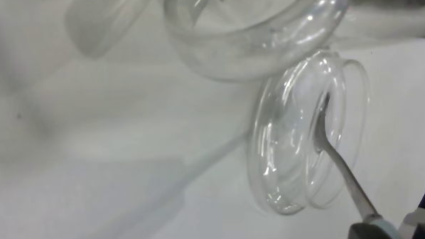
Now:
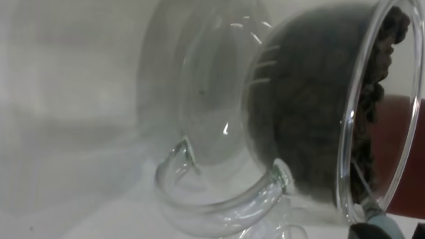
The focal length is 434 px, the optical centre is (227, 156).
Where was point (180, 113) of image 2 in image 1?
out of view
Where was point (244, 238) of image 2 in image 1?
[291, 90]
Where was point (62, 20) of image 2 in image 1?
out of view
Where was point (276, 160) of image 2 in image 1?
out of view
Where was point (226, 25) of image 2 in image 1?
out of view
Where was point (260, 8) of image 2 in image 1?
out of view
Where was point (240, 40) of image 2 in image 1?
out of view
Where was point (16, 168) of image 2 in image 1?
out of view
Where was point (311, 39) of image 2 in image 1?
out of view
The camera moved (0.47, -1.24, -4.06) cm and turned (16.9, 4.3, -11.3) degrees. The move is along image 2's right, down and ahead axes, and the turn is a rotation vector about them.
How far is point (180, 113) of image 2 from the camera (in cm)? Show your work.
Same point in image 1: out of view, so can't triangulate
Estimated depth ~ 18.6 cm
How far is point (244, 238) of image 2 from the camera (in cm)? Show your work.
Same point in image 1: (291, 90)
Lens distortion: small
Corrected for the turn = (291, 90) rotated by (-16.9, -4.3, 11.3) degrees = (257, 229)
Parallax in x = 257 - 244 = 13 px
Pixels from centre = 257 - 227 = 30 px
Depth = (focal length * move right - pixels from centre * move ahead) / parallax = (434 * 0.47 - 30 * (-4.06)) / 13 = (203.98 - (-121.8)) / 13 = 325.78 / 13 = 25.1 cm
